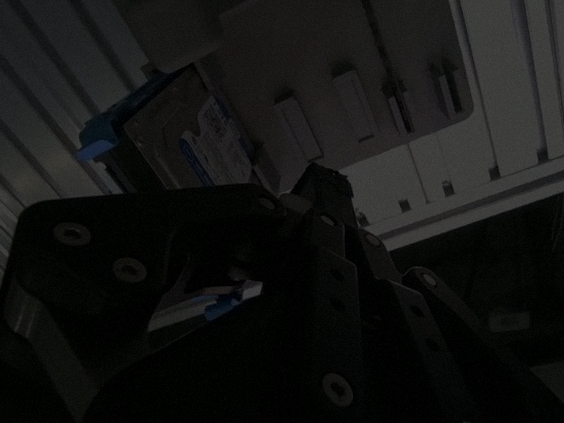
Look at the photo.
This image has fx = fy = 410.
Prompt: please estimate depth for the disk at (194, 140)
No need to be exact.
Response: 23 cm.

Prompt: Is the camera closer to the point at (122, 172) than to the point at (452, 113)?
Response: Yes.

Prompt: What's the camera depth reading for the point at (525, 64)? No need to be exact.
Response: 29 cm.

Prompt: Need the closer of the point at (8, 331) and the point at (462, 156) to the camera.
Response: The point at (8, 331).

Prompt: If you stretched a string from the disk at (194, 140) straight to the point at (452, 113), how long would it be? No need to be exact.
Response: 18 cm.

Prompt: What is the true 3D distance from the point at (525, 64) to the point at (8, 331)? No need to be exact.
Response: 34 cm.

